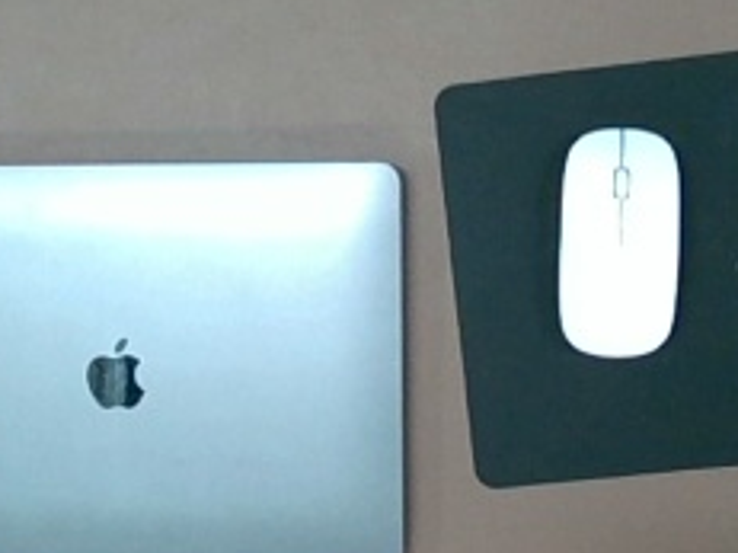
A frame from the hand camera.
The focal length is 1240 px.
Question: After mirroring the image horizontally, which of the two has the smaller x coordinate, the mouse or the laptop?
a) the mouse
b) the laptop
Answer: a)

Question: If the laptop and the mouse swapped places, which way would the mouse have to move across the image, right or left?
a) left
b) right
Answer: a)

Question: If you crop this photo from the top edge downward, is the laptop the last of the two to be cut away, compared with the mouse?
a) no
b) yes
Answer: b)

